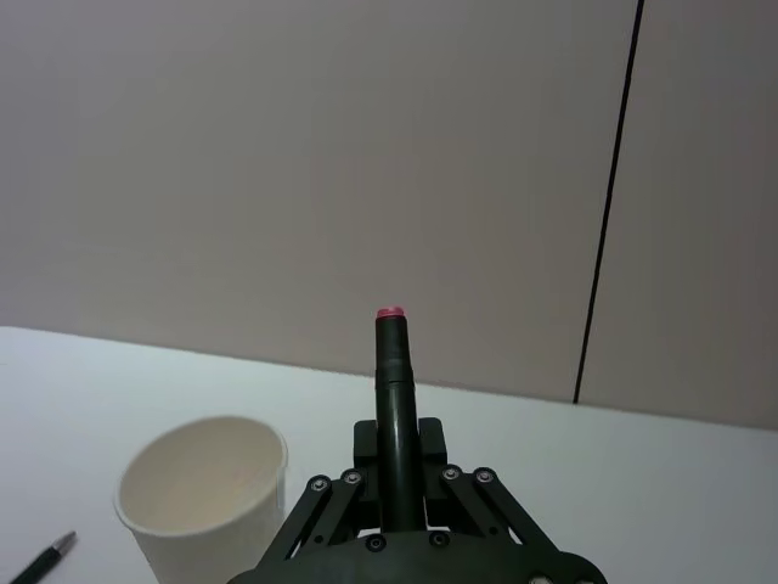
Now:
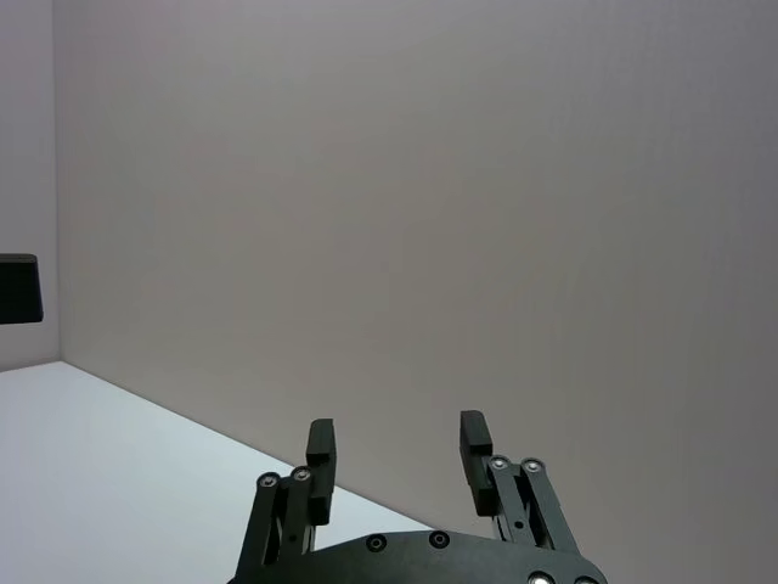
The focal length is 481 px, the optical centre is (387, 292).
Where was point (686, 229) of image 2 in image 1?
[438, 86]
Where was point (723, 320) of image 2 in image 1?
[473, 156]
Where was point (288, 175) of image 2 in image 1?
[91, 75]
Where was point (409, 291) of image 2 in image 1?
[239, 172]
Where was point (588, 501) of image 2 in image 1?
[409, 309]
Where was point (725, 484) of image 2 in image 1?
[489, 274]
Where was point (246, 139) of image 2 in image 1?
[28, 37]
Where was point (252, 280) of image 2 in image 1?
[90, 187]
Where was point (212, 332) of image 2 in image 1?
[67, 245]
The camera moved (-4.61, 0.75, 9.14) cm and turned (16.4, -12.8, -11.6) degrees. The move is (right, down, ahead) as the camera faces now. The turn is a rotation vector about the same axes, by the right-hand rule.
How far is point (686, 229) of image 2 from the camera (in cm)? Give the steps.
Same point in image 1: (438, 86)
Lens distortion: small
Corrected for the turn = (438, 86) rotated by (-16.4, 12.8, 11.6) degrees = (570, 252)
Disparity in x = 570 - 686 = -116 px
Pixels from centre = 570 - 387 = 183 px
Depth = (focal length × move right - pixels from centre × move ahead) / disparity = (481 × (-4.61) - 183 × 9.14) / (-116) = (-2217.41 - 1672.62) / (-116) = -3890.03 / (-116) = 33.5 cm
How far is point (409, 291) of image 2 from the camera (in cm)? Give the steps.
Same point in image 1: (239, 172)
Lens distortion: small
Corrected for the turn = (239, 172) rotated by (-16.4, 12.8, 11.6) degrees = (365, 299)
Disparity in x = 365 - 409 = -44 px
Pixels from centre = 365 - 387 = -22 px
Depth = (focal length × move right - pixels from centre × move ahead) / disparity = (481 × (-4.61) - (-22) × 9.14) / (-44) = (-2217.41 - (-201.08)) / (-44) = -2016.33 / (-44) = 45.8 cm
